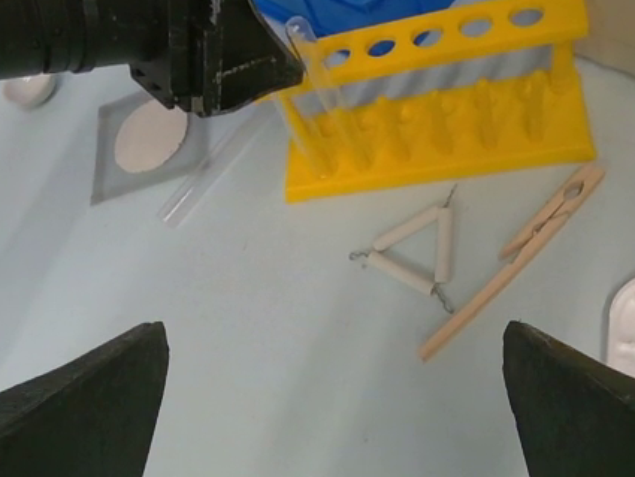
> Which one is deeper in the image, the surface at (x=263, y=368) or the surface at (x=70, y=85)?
The surface at (x=70, y=85) is further away.
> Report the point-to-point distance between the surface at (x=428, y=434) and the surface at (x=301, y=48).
Around 26.0 cm.
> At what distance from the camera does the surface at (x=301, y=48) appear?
Somewhere near 38.6 cm.
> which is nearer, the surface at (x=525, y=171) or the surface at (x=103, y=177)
Closer: the surface at (x=525, y=171)
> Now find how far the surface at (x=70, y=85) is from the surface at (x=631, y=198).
roughly 57.4 cm
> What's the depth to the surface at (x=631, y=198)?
The camera is 38.5 cm from the surface at (x=631, y=198).
